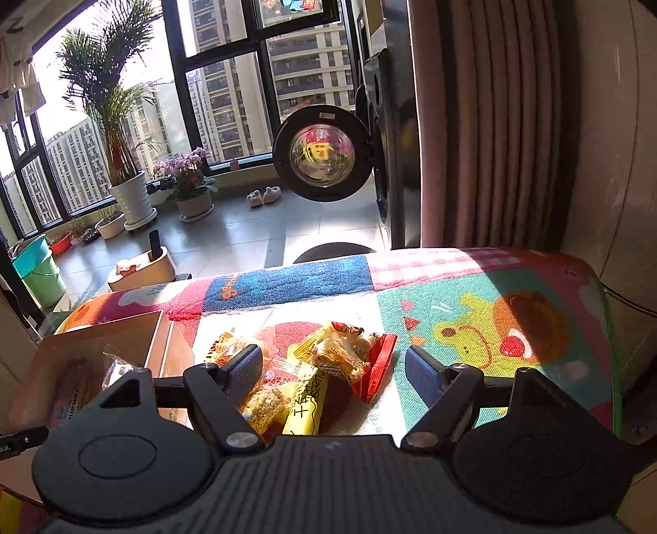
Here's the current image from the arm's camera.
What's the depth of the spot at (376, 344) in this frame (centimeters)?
Approx. 26.0 cm.
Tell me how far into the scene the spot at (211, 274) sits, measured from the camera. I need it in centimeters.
Approx. 144.2 cm.
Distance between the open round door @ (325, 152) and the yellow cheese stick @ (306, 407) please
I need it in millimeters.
Approx. 1441 mm.
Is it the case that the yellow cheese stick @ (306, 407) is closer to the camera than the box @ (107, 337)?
Yep.
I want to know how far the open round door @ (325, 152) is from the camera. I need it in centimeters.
Approx. 145.4 cm.
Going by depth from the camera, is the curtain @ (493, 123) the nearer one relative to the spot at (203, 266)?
Yep.
